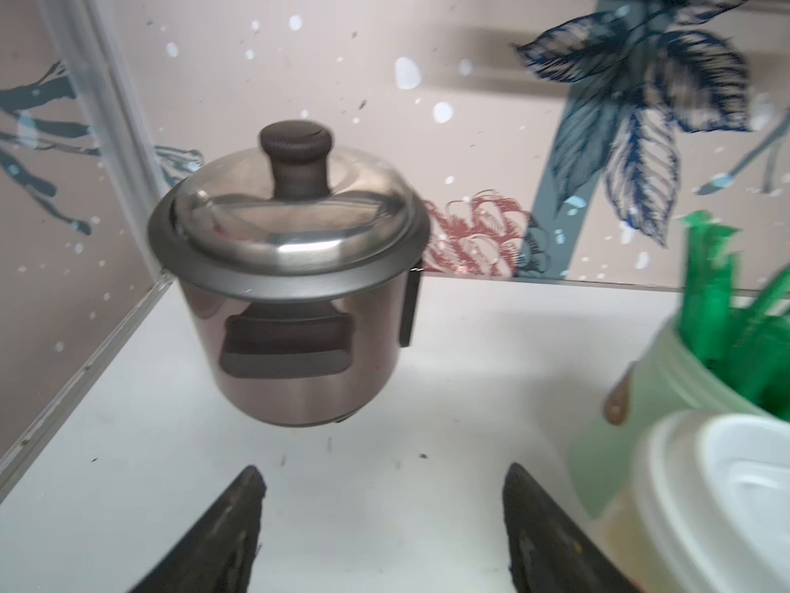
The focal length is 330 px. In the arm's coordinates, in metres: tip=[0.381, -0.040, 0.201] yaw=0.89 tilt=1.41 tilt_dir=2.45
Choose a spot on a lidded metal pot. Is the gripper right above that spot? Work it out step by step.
Lidded metal pot: at (287, 307)
Spot straight below the gripper: below the picture
Gap right in the picture ≈ -0.053 m
Gap up in the picture ≈ 0.109 m
Picture right, in the arm's axes = (cos(yaw), sin(yaw)) = (cos(0.89), sin(0.89)) = (0.629, 0.777)
Picture up, in the arm's axes = (-sin(yaw), cos(yaw)) = (-0.777, 0.629)
Move = gap right × picture right + gap up × picture up = -0.053 × (0.629, 0.777) + 0.109 × (-0.777, 0.629) = (-0.118, 0.027) m
Target = tip + move = (0.381, -0.040) + (-0.118, 0.027) = (0.263, -0.013) m
Length of the move = √((-0.118)² + 0.027²) = 0.121 m
Lined up (within 0.02 m)? 0.121 ≥ 0.02, so no
